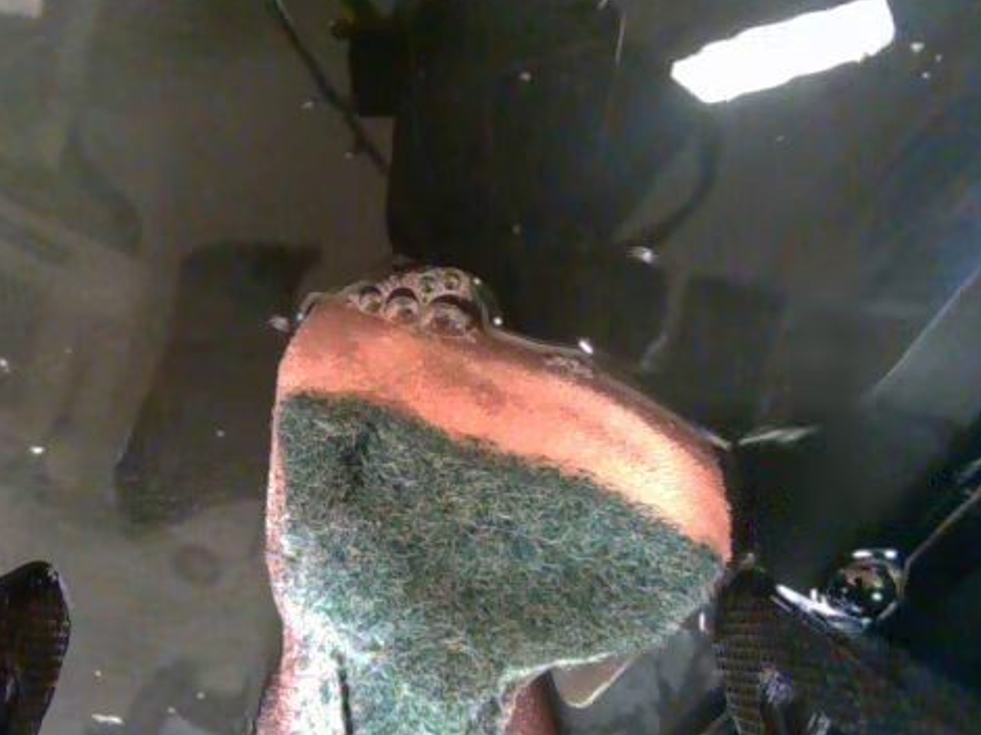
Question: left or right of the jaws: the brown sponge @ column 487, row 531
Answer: Right

